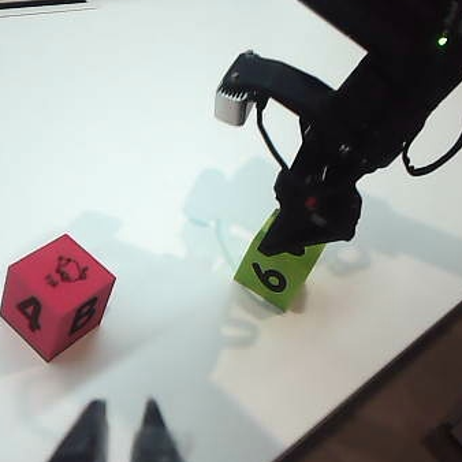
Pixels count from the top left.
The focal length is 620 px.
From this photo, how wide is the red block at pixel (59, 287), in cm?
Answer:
6.9
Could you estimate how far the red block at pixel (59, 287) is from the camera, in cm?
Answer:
39.6
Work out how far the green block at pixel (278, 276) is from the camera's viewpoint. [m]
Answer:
0.489
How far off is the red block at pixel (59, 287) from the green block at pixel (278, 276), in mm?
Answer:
180
